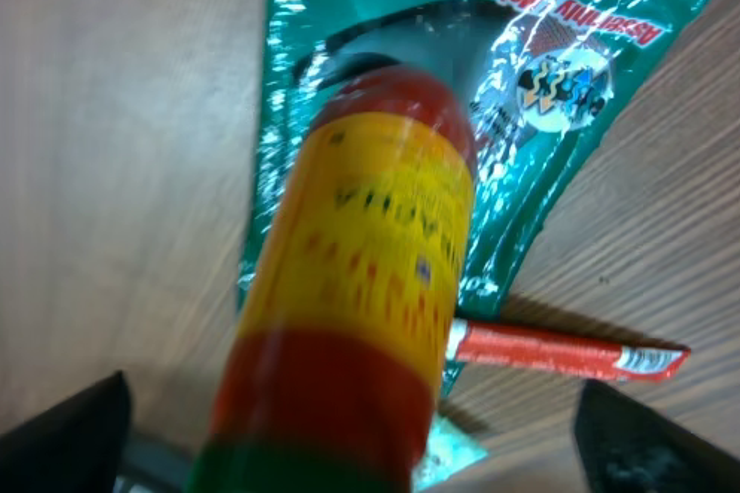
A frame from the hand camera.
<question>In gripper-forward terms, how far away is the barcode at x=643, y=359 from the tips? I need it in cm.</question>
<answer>12.7 centimeters.</answer>
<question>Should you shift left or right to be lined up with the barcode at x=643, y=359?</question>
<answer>Right.</answer>
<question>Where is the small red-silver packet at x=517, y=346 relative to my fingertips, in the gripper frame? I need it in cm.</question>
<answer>Right 8.4 centimeters, then down 8.8 centimeters, then forward 12.8 centimeters.</answer>
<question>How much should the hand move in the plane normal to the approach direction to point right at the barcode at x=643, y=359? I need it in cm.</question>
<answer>Right 15.1 centimeters, then down 9.6 centimeters.</answer>
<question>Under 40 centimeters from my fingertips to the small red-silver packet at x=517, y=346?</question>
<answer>Yes.</answer>
